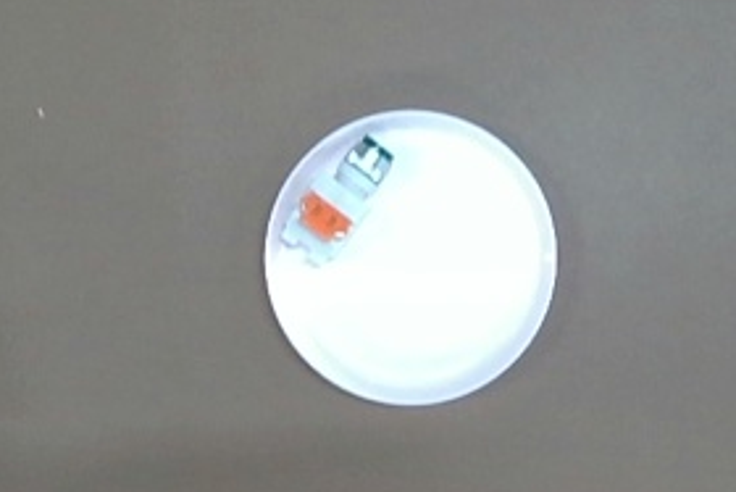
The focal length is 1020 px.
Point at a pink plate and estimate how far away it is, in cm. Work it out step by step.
Pixel: (442, 301)
Edges: (411, 111), (411, 406)
Apparent span = 406 - 111 = 295 px
Actual span ≈ 18.6 cm
Distance = focal length × actual span / apparent span = 1020 × 18.6 / 295 = 64.3 cm
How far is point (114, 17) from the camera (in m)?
0.651
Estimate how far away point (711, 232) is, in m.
0.656
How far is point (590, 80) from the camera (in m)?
0.648
